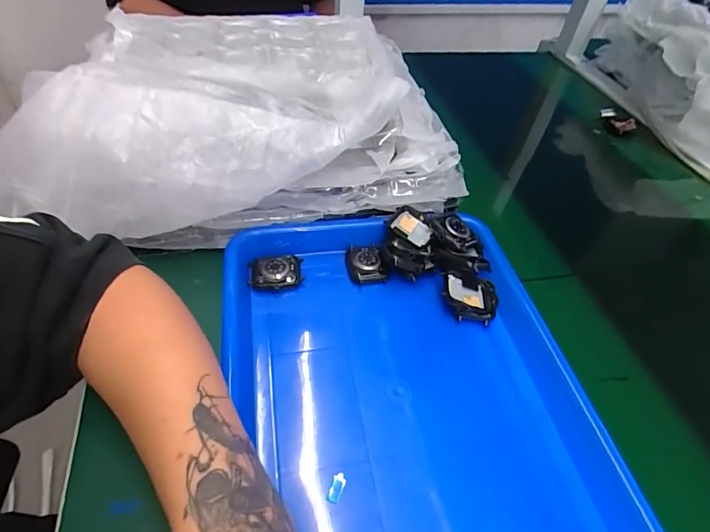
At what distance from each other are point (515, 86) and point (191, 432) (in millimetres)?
893

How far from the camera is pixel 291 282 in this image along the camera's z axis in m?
0.369

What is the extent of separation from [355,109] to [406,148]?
2.80 inches

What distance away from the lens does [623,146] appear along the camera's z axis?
63.1cm

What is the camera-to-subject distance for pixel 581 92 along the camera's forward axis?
79.8 centimetres

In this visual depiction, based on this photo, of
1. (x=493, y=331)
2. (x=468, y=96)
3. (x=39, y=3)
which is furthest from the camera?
(x=39, y=3)

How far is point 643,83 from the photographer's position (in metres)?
0.663

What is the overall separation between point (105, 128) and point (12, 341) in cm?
17.3

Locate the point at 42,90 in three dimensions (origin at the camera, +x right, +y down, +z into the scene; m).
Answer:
(-0.242, -0.136, 0.317)

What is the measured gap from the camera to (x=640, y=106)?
0.681 metres

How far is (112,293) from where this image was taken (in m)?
0.249

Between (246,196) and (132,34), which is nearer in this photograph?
(246,196)

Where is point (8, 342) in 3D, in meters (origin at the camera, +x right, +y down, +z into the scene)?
(-0.190, 0.042, 0.225)

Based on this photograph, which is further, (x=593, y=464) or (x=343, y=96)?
(x=343, y=96)

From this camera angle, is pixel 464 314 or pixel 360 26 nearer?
pixel 464 314

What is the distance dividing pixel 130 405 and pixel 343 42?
45.2cm

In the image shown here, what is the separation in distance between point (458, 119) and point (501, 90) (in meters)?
0.097

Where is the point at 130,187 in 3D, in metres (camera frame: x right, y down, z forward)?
(-0.175, -0.061, 0.321)

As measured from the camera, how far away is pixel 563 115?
843mm

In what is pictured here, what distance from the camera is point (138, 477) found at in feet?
0.857

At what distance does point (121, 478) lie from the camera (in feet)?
0.855

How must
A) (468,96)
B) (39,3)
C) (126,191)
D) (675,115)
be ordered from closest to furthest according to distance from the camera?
(126,191) → (675,115) → (468,96) → (39,3)

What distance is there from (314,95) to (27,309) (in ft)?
0.869
